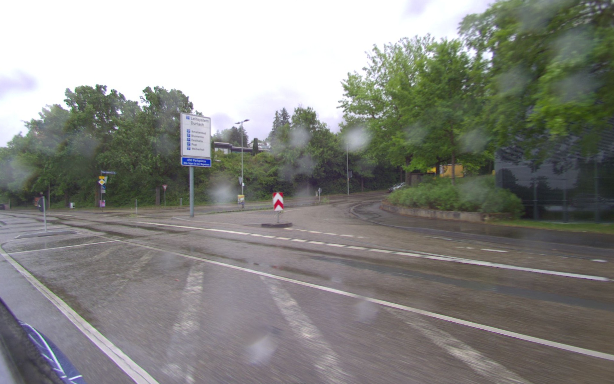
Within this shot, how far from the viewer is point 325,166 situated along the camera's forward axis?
49054mm

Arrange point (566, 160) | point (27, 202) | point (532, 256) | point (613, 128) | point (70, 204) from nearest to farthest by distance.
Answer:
1. point (532, 256)
2. point (613, 128)
3. point (566, 160)
4. point (70, 204)
5. point (27, 202)

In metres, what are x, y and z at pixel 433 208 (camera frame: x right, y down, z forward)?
(7.00, 0.89, 17.07)

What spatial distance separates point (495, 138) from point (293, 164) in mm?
32921

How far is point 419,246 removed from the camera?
840 cm

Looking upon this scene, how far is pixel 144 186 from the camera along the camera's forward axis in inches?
1870

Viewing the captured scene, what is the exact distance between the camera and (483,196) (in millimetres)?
13887

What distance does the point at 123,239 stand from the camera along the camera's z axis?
11.3 m

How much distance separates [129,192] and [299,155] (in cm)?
2618

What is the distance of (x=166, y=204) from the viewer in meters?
44.1

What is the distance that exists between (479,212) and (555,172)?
7.71 m

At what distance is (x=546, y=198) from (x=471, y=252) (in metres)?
14.1

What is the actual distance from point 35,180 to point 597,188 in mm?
76410

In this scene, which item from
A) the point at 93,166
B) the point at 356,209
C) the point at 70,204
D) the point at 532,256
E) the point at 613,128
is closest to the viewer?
the point at 532,256

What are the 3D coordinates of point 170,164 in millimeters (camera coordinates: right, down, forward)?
(-16874, -3276, 40866)

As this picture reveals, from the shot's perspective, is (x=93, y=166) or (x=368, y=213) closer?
(x=368, y=213)

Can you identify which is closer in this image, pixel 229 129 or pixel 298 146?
pixel 229 129

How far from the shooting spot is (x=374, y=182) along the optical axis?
57.5 metres

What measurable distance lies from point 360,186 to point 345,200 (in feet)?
14.3

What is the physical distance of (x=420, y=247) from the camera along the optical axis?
820 cm

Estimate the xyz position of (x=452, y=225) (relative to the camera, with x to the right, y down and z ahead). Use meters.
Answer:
(6.16, 1.38, 13.05)

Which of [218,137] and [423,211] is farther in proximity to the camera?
[218,137]

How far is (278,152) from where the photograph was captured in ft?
157
